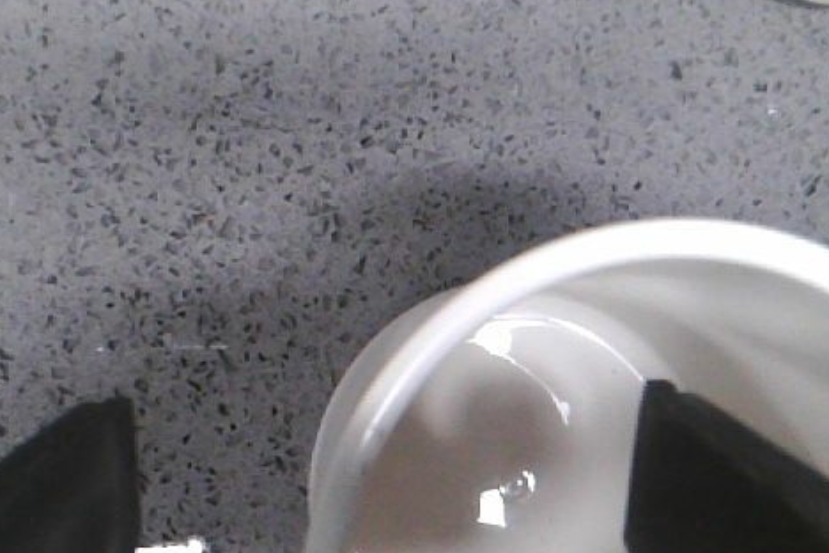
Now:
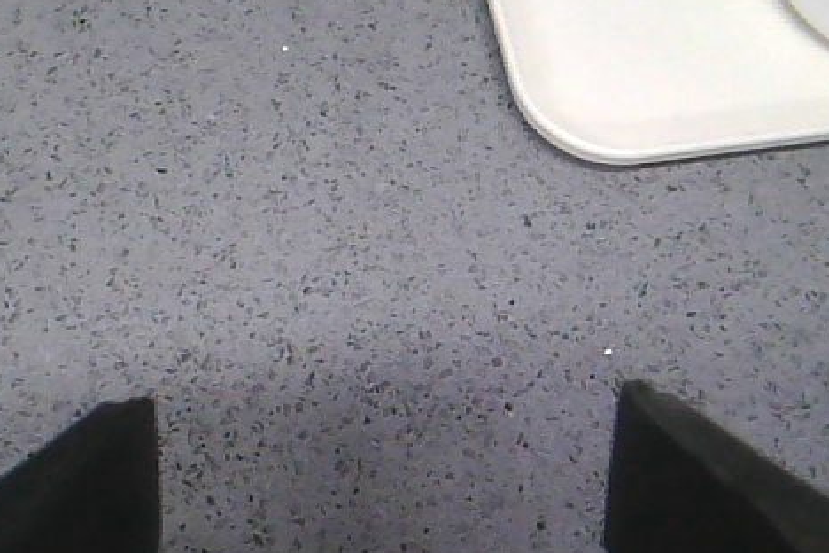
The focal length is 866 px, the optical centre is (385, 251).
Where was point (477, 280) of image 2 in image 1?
[596, 146]
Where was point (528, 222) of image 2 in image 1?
[677, 69]
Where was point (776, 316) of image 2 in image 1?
out of view
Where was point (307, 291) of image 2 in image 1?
[370, 137]
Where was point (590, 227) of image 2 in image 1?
[758, 86]
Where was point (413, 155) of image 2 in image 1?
out of view
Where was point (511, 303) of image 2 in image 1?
[636, 183]
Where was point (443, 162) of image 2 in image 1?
out of view
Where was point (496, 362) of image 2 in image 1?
hidden
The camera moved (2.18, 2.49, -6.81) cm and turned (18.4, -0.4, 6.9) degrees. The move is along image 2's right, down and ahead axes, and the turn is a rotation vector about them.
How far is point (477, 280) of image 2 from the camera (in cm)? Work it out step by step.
In image 1: (596, 146)
Lens distortion: small
Without the rotation = (596, 146) rotated by (-18.4, 0.4, -6.9) degrees = (607, 401)
Shift in x = 607 - 477 = 130 px
Pixels from centre = 607 - 385 = 222 px
Depth = (focal length * move right - pixels from centre * move ahead) / shift = (866 * 2.18 - 222 * (-6.81)) / 130 = (1887.88 - (-1511.82)) / 130 = 3399.7 / 130 = 26.2 cm
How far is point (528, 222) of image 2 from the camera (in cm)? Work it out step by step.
In image 1: (677, 69)
Lens distortion: small
Without the rotation = (677, 69) rotated by (-18.4, 0.4, -6.9) degrees = (671, 316)
Shift in x = 671 - 528 = 143 px
Pixels from centre = 671 - 385 = 286 px
Depth = (focal length * move right - pixels from centre * move ahead) / shift = (866 * 2.18 - 286 * (-6.81)) / 143 = (1887.88 - (-1947.66)) / 143 = 3835.54 / 143 = 26.8 cm
